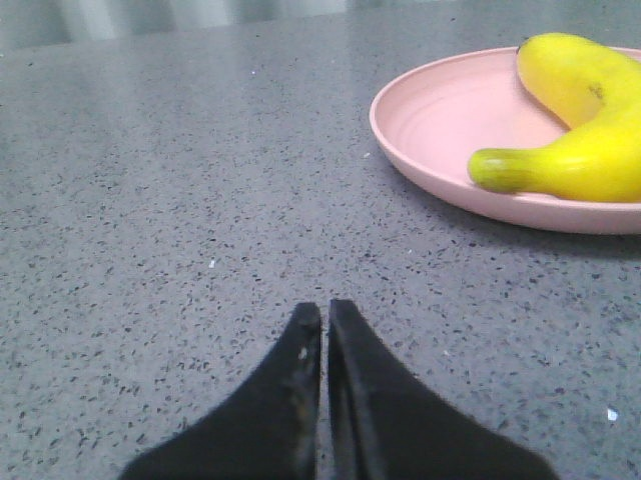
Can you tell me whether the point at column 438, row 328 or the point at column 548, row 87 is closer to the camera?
The point at column 438, row 328.

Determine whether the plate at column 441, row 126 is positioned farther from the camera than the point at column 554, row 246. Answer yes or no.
Yes.

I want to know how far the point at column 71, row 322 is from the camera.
~7.8 inches.

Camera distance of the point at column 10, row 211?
~10.9 inches.

